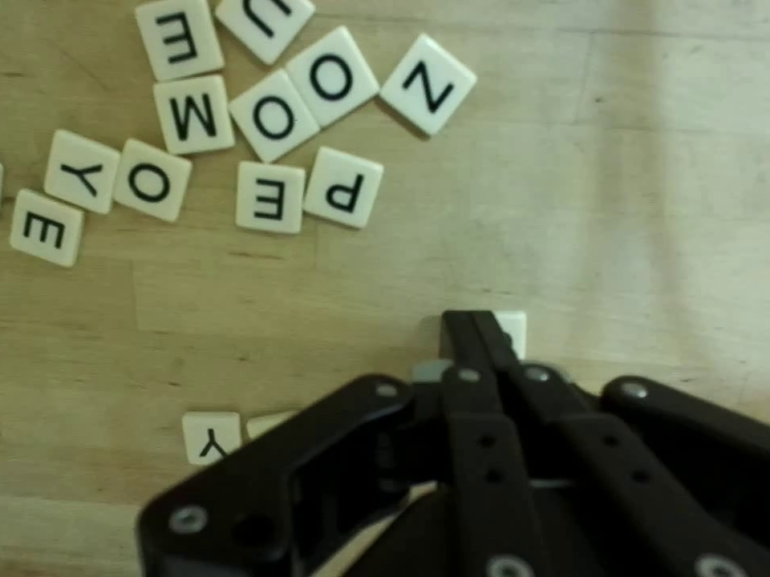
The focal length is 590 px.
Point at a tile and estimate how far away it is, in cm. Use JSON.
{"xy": [431, 82], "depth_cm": 15.2}
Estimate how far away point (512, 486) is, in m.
0.09
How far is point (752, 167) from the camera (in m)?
0.16
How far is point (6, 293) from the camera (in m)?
0.18
